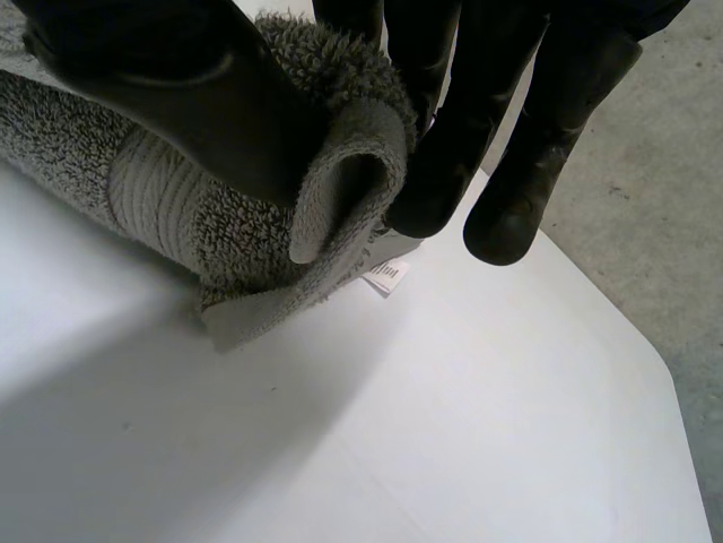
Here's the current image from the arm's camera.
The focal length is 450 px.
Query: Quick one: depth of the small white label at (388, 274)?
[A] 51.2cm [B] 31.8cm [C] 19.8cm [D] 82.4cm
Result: [B]
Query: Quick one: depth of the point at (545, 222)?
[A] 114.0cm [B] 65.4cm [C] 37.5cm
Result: [B]
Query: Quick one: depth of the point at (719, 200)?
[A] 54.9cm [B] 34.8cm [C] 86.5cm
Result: [A]
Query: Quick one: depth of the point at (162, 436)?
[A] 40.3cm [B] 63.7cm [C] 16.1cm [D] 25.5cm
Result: [C]
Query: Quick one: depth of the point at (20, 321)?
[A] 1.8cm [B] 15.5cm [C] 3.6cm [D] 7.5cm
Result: [B]
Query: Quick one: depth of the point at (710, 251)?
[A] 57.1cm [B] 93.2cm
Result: [A]
